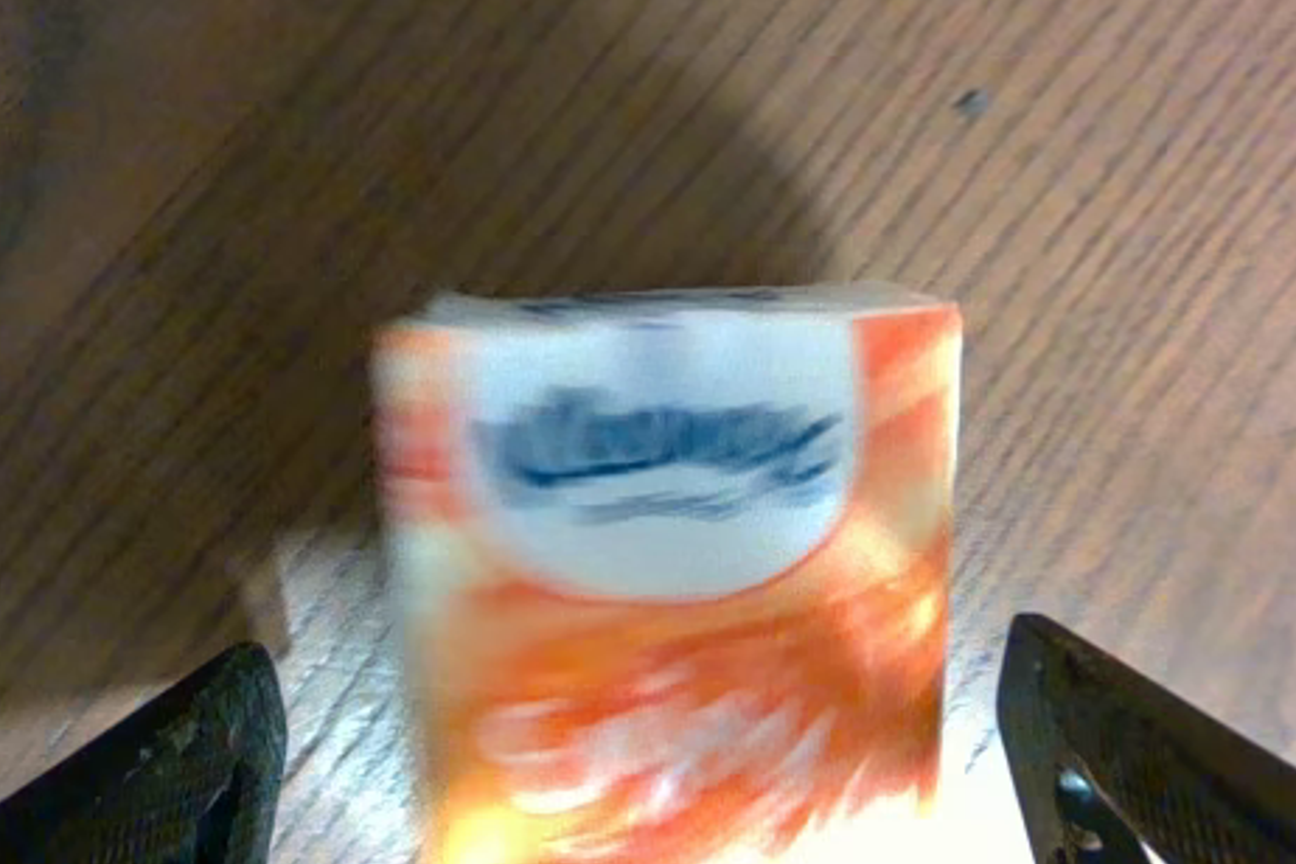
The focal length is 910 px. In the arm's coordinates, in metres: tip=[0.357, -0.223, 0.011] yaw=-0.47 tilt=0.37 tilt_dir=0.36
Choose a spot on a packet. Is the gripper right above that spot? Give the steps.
Packet: pixel (669, 450)
Where the gripper would land: (618, 711)
Offset right in the picture ≈ 0.002 m
Offset up in the picture ≈ 0.030 m
Picture right, in the arm's axes = (cos(yaw), sin(yaw)) = (cos(-0.47), sin(-0.47)) = (0.892, -0.453)
Picture up, in the arm's axes = (-sin(yaw), cos(yaw)) = (0.453, 0.892)
Move = offset right · picture right + offset up · picture up = 0.002 · (0.892, -0.453) + 0.030 · (0.453, 0.892) = (0.015, 0.026) m
Target = tip + move = (0.357, -0.223) + (0.015, 0.026) = (0.372, -0.197) m
Length of the move = √(0.015² + 0.026²) = 0.030 m
Lined up (within 0.02 m)? 0.030 ≥ 0.02, so no
